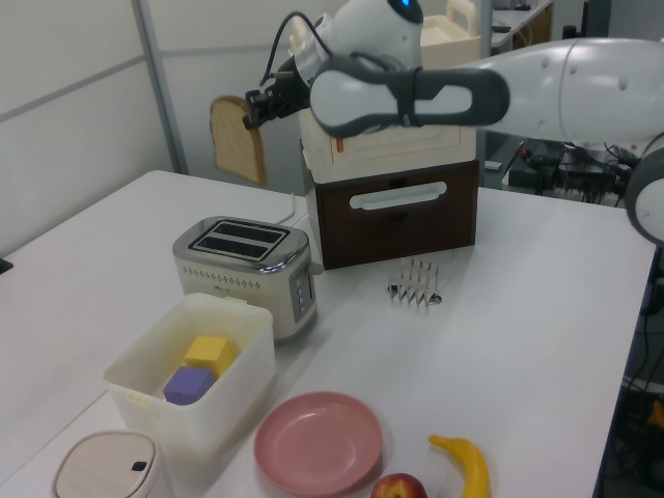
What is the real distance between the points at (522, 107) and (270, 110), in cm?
44.6
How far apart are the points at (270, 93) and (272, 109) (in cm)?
3.6
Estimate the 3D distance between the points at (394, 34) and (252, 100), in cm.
25.6
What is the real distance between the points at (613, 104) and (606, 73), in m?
0.031
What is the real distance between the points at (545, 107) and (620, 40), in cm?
9.5
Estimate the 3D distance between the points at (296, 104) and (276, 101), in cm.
3.7
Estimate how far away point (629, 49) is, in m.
0.624
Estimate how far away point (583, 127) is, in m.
0.656
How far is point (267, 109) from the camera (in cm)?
100.5
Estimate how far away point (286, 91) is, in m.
0.940
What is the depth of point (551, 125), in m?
0.675
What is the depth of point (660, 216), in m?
0.587
